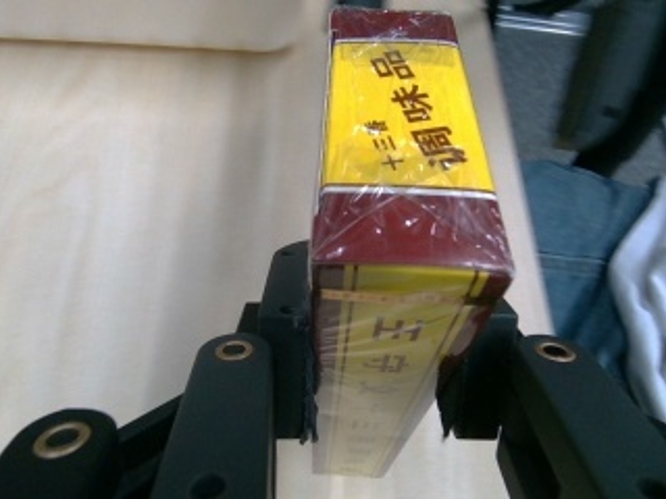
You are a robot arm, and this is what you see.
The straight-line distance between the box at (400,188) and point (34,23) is 27 cm.
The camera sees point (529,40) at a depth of 127 cm.
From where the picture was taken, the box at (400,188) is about 6 cm away.
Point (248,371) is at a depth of 7 cm.
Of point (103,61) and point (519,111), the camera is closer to point (103,61).
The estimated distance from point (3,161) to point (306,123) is 16 cm.
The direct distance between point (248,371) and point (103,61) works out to 26 cm.
